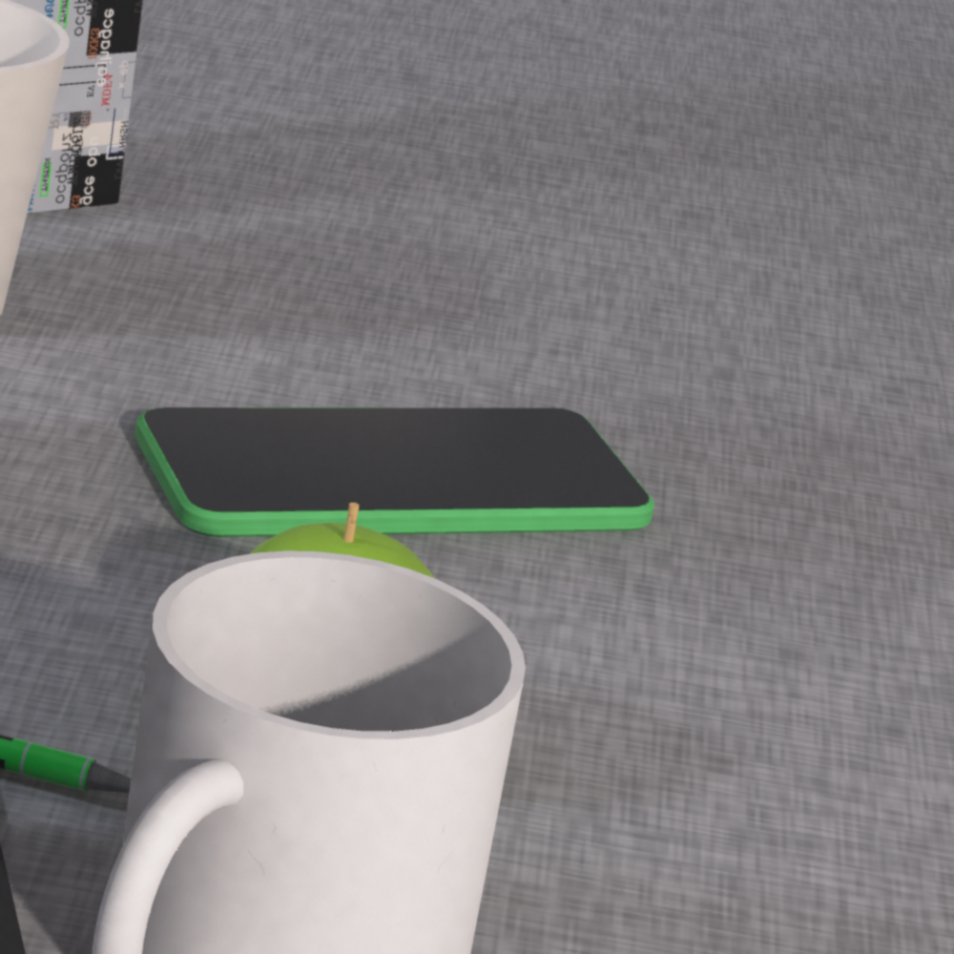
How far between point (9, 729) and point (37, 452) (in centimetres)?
16.2

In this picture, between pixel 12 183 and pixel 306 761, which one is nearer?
pixel 306 761

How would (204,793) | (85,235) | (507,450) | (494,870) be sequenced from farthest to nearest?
(85,235)
(507,450)
(494,870)
(204,793)

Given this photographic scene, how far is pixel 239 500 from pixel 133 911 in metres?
0.301

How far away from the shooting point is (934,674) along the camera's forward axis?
2.929 feet

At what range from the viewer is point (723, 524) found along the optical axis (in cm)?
96.0

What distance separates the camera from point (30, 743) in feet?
2.485

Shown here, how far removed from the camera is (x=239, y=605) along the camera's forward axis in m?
0.689

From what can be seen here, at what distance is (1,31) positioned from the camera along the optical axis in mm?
1008

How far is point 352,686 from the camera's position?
27.81 inches

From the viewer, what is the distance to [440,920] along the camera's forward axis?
0.658 metres

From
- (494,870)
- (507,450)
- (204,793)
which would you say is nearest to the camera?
(204,793)

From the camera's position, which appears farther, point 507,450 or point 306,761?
point 507,450

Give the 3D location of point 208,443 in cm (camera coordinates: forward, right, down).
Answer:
(93.3, -8.1, -1.0)

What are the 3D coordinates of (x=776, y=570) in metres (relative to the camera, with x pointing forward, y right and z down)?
(0.937, 0.091, 0.029)

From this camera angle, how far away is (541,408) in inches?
39.24

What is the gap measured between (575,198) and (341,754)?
0.605 metres

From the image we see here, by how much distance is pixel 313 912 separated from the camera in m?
0.642

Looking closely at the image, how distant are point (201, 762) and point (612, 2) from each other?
875 millimetres

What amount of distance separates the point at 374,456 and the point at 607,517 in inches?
2.90

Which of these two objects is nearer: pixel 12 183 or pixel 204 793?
pixel 204 793

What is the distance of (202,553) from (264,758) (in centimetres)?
26.3

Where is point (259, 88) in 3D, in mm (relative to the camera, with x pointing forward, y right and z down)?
(1261, -89, -159)
